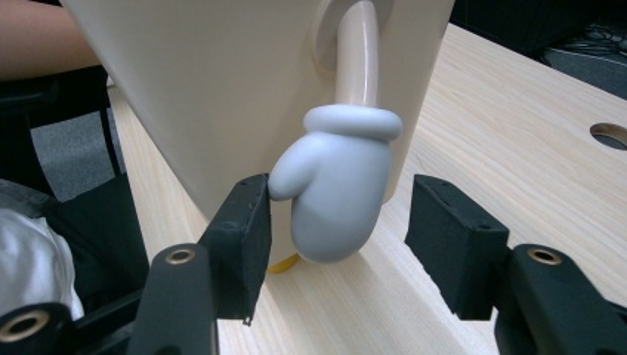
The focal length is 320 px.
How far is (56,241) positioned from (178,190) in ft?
0.444

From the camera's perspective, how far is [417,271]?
27.9 cm

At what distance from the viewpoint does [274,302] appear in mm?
267

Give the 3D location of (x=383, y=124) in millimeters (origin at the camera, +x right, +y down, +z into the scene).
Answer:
(16, -12, 73)

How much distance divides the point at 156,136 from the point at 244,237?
54 mm

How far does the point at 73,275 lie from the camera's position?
1.024 ft

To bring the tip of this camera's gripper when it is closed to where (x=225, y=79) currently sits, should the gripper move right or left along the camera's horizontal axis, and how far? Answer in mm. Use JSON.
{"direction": "left", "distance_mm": 33}

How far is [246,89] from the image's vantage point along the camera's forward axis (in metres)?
0.092

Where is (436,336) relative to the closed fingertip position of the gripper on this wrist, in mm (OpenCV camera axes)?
(86, 115, 131)

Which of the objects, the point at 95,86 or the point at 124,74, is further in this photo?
the point at 95,86

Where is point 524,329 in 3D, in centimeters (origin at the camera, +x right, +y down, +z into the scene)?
(4.2, 3.0, 6.3)

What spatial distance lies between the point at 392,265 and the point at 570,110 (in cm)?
34.0

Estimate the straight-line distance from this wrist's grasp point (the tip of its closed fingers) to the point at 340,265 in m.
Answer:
0.189

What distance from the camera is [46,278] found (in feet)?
0.953

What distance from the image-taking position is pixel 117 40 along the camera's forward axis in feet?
0.251

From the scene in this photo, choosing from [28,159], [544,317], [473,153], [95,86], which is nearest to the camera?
[544,317]

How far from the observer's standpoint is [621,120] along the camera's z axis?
398 mm

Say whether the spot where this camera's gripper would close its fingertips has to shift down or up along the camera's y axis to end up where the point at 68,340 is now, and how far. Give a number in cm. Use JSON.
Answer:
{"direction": "down", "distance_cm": 2.2}

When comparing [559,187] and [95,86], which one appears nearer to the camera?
[559,187]

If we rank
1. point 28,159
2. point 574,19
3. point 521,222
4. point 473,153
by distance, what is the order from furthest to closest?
1. point 574,19
2. point 28,159
3. point 473,153
4. point 521,222

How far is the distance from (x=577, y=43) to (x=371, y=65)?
2.335 meters

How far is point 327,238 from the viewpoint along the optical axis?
79mm

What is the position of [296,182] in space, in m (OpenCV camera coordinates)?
(-0.004, 0.001, 0.077)

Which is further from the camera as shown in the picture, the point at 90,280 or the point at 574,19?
the point at 574,19

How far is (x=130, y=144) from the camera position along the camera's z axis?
0.412 metres

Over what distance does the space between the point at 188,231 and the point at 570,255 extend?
353 millimetres
